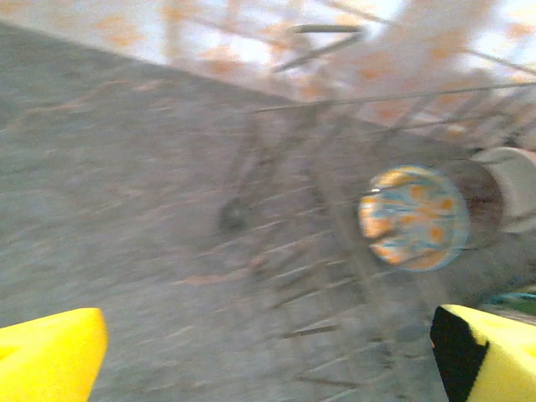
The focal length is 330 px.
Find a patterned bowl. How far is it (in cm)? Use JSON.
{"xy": [414, 217], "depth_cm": 40.4}
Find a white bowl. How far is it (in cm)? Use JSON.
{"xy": [512, 169], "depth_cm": 43.7}
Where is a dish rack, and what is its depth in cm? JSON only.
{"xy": [350, 314], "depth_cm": 40.1}
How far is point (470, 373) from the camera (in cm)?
7.7
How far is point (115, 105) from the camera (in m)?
0.433
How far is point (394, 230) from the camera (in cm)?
42.3
